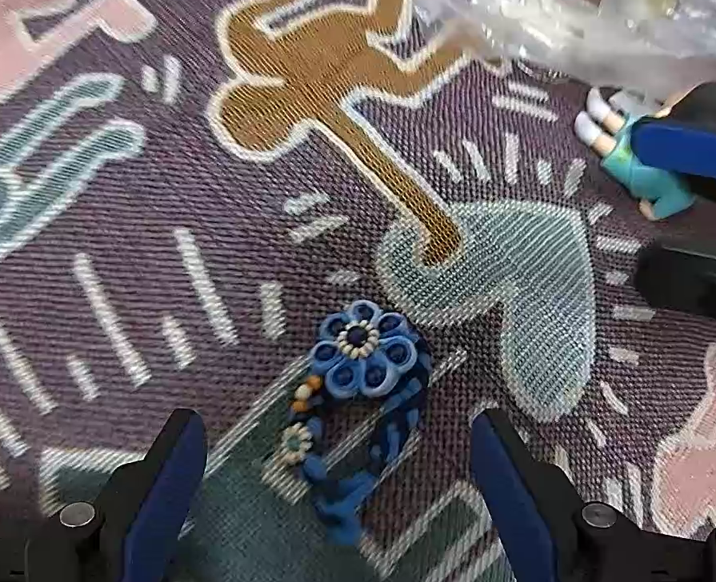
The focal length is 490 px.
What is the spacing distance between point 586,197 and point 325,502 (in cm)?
20.0

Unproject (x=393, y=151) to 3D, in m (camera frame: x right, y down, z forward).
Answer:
(0.017, -0.066, 0.227)

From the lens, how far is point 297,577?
16.0 centimetres

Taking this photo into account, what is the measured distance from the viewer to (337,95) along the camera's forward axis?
23.2cm

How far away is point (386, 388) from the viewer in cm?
17.1

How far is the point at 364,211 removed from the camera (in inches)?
8.42

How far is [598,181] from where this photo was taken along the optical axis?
0.25 meters

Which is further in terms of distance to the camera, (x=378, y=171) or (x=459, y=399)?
(x=378, y=171)

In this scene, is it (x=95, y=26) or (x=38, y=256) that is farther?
(x=95, y=26)

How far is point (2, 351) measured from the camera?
0.537ft

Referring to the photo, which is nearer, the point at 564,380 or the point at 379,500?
the point at 379,500

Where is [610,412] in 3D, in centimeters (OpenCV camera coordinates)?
(11.8, 5.6, 20.4)

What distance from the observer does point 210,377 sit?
179mm

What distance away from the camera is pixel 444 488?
0.593ft

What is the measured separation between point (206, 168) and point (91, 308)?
0.08 metres

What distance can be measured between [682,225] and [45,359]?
33.8 cm

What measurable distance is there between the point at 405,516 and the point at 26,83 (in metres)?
0.28

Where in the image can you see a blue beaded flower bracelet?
(360, 404)

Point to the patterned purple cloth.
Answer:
(140, 245)
